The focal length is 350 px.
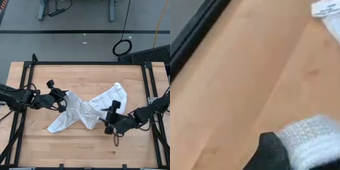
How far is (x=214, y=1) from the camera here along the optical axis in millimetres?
593

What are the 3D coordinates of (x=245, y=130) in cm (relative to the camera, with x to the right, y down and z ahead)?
(-1.2, 5.3, 40.9)

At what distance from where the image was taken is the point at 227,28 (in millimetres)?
556

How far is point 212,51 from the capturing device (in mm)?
530

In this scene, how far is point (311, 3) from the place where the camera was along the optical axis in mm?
527

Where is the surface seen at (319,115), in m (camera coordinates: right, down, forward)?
(0.073, 0.034, 0.398)

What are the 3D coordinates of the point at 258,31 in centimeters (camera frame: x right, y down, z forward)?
(0.5, -7.9, 52.5)

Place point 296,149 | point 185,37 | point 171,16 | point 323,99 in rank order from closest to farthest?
point 296,149
point 323,99
point 185,37
point 171,16

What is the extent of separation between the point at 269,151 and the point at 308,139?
1.3cm

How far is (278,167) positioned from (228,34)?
479 millimetres

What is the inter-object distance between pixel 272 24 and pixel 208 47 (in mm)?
104

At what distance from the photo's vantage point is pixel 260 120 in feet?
1.346

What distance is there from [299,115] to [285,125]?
2.0 centimetres

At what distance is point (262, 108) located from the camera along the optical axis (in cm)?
42.2

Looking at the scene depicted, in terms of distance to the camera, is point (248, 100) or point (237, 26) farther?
point (237, 26)

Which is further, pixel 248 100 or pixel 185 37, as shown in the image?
pixel 185 37

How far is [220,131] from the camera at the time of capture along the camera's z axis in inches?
16.54

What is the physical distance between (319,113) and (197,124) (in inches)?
6.07

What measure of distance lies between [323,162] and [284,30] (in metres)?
0.437

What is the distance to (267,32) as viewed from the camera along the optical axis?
1.698 ft

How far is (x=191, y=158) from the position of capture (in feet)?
1.335

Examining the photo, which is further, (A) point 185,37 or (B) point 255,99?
(A) point 185,37

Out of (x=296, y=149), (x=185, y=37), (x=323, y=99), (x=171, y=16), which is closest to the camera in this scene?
(x=296, y=149)
